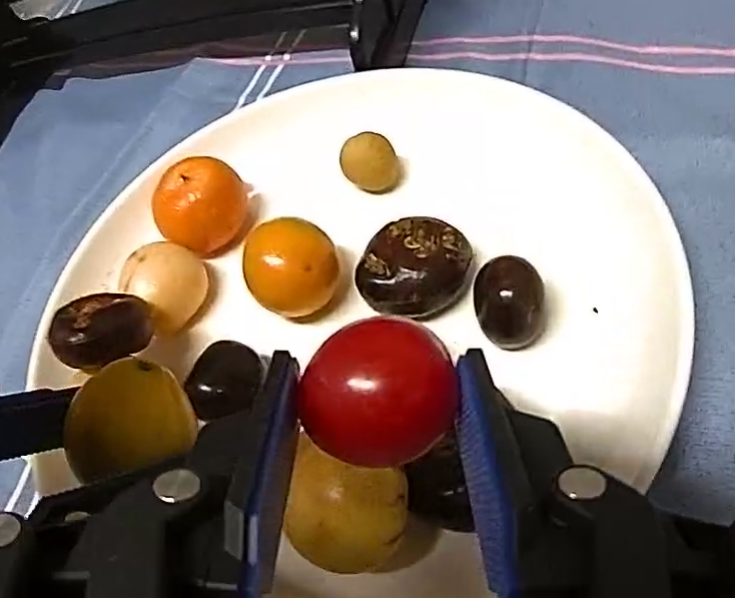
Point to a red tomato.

<378, 391>

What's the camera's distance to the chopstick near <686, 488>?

There isn't a chopstick in this view.

